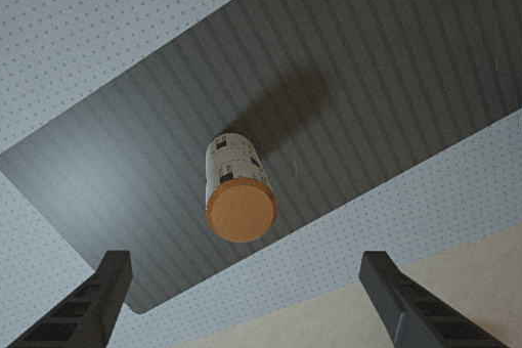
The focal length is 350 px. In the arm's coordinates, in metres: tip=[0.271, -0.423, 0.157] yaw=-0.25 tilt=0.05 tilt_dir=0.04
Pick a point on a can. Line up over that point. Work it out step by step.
Can: at (237, 190)
Spot straight below the gripper: (222, 131)
Gap right in the picture: about 0.004 m
Gap up in the picture: about -0.009 m
Picture right, in the arm's axes = (cos(yaw), sin(yaw)) = (cos(-0.25), sin(-0.25)) = (0.969, -0.247)
Picture up, in the arm's axes = (-sin(yaw), cos(yaw)) = (0.247, 0.969)
Move = gap right * picture right + gap up * picture up = 0.004 * (0.969, -0.247) + (-0.009) * (0.247, 0.969) = (0.002, -0.010) m
Target = tip + move = (0.271, -0.423) + (0.002, -0.010) = (0.273, -0.433) m
Length of the move = sqrt(0.002^2 + (-0.010)^2) = 0.010 m
Already lined up (within 0.02 m)? 0.010 < 0.02, so yes
